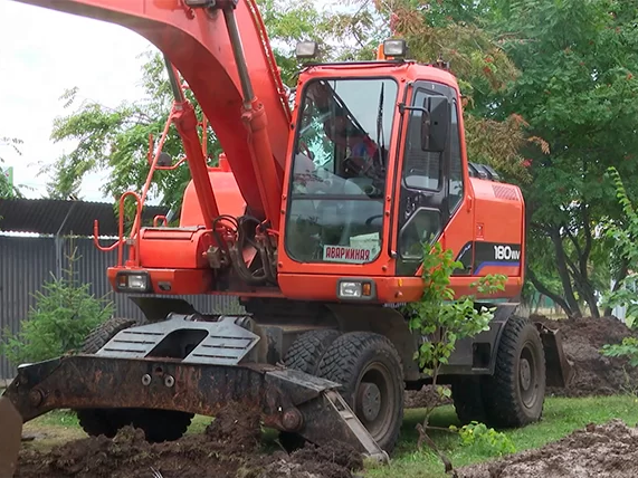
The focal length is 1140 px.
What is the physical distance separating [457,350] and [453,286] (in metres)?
0.63

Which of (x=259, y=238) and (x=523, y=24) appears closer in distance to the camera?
(x=259, y=238)

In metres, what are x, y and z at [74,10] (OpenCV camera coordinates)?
(-1.41, -1.32, 6.53)

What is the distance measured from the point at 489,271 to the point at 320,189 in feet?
7.40

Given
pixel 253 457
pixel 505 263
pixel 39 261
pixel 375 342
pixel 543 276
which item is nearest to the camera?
pixel 253 457

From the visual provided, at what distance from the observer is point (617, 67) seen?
52.8 feet

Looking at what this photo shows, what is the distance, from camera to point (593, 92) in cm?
1585

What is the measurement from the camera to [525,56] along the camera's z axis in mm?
16407

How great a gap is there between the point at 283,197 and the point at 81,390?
223 cm

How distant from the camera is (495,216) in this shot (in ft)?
35.4

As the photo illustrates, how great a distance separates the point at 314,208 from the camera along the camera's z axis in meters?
9.20

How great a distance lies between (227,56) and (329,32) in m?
6.82

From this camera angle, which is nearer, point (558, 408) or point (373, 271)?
point (373, 271)

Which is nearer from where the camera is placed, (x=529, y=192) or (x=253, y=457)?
(x=253, y=457)

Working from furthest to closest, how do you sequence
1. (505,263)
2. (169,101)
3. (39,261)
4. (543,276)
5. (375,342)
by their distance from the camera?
(543,276)
(169,101)
(39,261)
(505,263)
(375,342)

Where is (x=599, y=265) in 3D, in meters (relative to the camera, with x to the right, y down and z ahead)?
(5.49, 0.51, 22.38)

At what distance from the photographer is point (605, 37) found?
16210mm

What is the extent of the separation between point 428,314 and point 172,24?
3.07 meters

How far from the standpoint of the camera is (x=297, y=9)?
1787 centimetres

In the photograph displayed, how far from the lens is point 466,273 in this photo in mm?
10255

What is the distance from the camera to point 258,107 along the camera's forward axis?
8.95 metres

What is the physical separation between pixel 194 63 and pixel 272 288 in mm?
2135

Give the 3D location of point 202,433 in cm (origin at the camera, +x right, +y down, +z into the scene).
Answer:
(-81, 137, 795)
